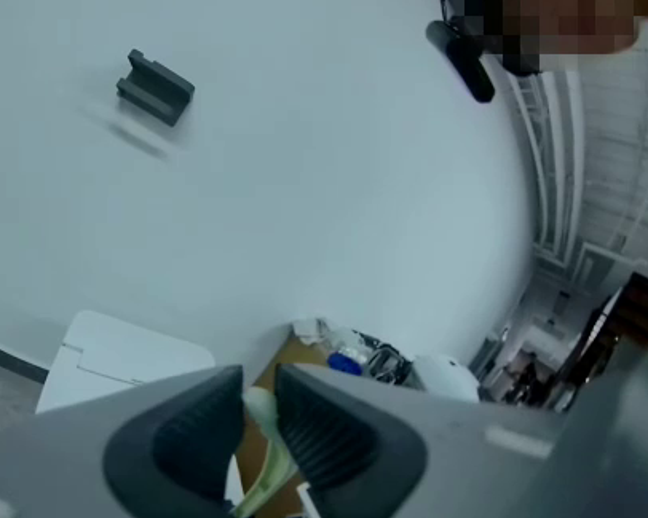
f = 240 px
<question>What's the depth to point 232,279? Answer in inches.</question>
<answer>~28.9 inches</answer>
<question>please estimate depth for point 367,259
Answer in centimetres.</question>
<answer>~102.2 centimetres</answer>
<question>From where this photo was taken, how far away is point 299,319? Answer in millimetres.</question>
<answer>~950 millimetres</answer>
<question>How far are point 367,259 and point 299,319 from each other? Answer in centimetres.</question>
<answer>~37.4 centimetres</answer>
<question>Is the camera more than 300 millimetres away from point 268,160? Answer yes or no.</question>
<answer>Yes</answer>
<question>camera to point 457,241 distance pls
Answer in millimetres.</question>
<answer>~1400 millimetres</answer>
